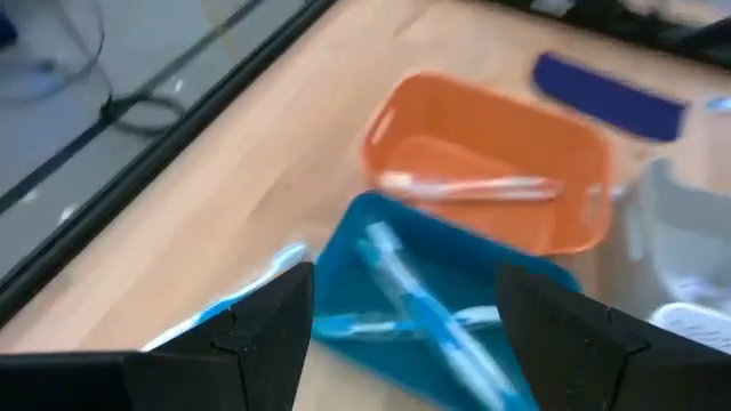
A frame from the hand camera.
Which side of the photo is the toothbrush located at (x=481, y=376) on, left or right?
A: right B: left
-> A: right
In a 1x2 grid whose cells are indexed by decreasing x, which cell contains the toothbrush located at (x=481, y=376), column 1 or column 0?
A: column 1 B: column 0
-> B: column 0
